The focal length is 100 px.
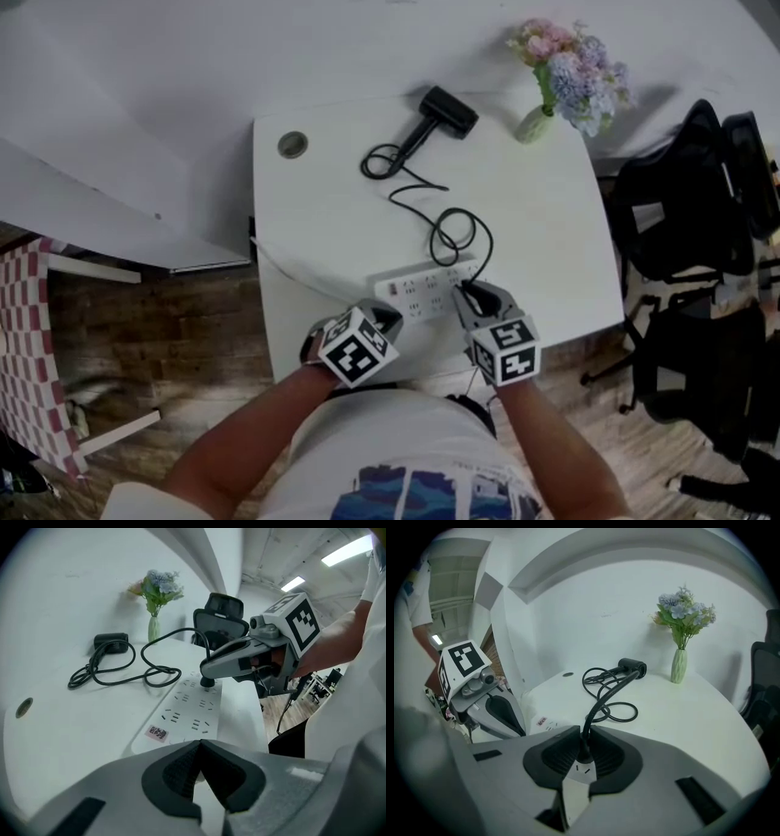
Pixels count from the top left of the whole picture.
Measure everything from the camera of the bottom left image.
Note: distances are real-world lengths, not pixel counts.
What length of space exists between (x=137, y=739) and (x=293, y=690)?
278mm

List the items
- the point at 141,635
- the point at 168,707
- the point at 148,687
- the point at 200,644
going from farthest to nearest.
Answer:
1. the point at 200,644
2. the point at 141,635
3. the point at 148,687
4. the point at 168,707

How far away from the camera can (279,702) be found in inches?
66.10

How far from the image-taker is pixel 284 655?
10.9cm

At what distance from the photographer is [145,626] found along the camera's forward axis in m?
0.536

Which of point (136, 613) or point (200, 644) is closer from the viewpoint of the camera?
point (136, 613)

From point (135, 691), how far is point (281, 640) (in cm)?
27.4

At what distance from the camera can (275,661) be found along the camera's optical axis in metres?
0.128

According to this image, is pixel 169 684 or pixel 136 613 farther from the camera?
pixel 136 613

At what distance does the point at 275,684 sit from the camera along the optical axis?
155 mm

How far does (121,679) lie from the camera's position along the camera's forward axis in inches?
9.06

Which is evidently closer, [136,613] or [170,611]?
[136,613]

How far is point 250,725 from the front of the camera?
0.592 ft

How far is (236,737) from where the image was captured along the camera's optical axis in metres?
0.156

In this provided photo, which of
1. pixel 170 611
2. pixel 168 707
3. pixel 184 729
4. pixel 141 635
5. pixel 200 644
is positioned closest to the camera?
pixel 184 729

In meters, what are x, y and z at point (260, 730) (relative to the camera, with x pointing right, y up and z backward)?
(0.140, -0.101, -0.172)

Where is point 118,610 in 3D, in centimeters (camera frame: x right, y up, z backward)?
(-33.0, 31.7, -35.2)

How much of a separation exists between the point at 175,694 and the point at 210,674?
0.224 feet

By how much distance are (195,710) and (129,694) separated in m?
0.144

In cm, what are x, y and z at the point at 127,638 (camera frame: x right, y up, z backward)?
(-25.7, 16.9, -35.2)

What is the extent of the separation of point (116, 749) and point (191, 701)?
13.5 centimetres

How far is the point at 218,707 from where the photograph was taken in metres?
0.166

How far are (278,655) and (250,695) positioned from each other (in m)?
0.174
